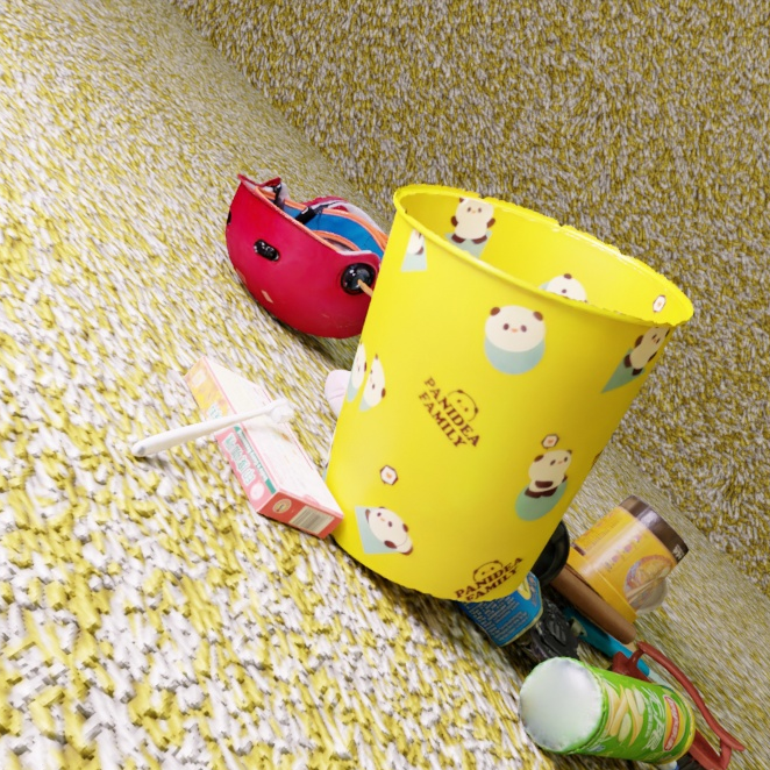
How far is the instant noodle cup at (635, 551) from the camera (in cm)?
124.6
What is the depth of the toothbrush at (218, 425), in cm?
73.9
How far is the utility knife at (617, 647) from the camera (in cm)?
117.8
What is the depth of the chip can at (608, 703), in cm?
87.5
